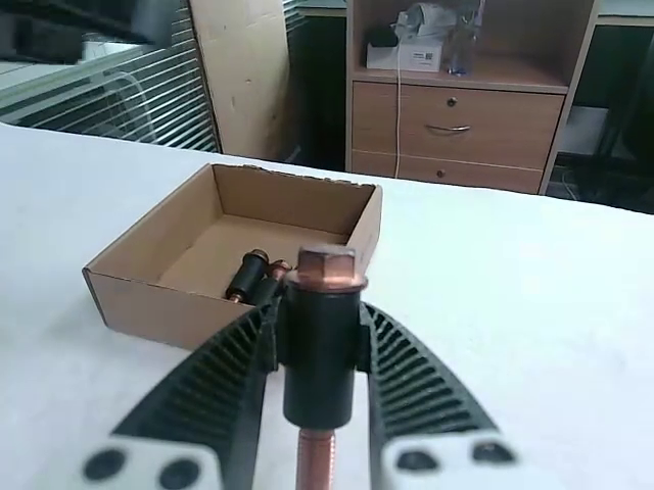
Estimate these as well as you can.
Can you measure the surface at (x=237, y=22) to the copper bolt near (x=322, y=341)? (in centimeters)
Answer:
167.2 centimeters.
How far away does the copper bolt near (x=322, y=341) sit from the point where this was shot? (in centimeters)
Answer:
12.5 centimeters.
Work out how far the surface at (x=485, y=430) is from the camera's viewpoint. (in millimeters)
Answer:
82 millimeters.
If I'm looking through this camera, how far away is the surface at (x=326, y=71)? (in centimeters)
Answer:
208.7 centimeters.
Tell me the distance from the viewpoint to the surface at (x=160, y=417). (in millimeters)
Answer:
86 millimeters.
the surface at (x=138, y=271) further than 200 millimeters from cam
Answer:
Yes.
